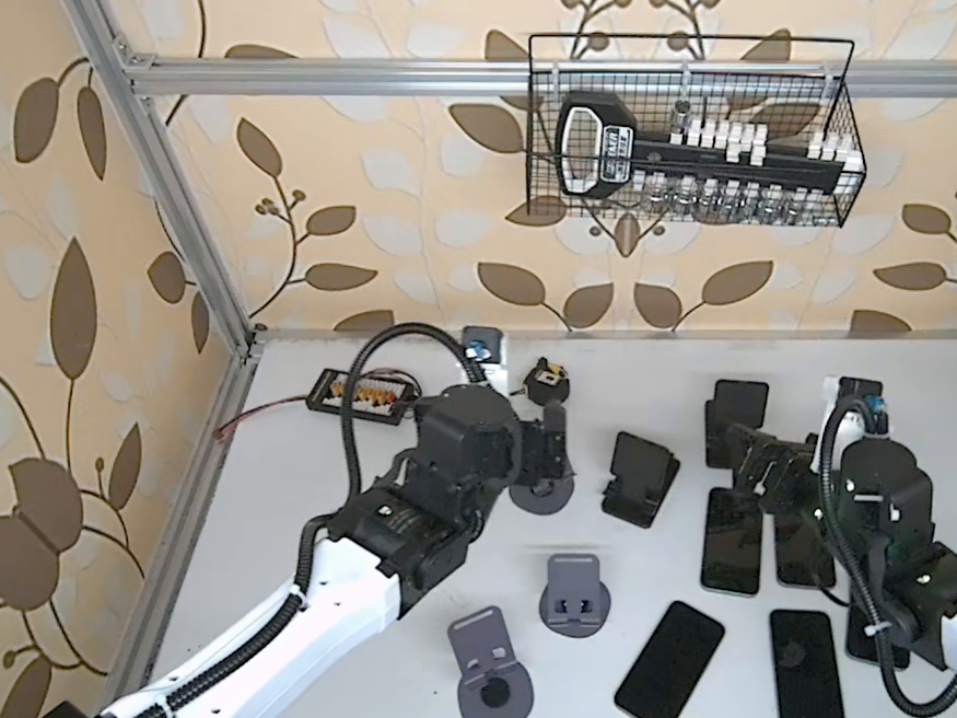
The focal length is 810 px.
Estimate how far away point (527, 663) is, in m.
0.92
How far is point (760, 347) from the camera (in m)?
1.23
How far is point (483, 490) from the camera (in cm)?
63.6
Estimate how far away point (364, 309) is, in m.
1.24
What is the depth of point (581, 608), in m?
0.90
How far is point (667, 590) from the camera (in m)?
0.96
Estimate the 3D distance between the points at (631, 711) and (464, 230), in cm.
66.8
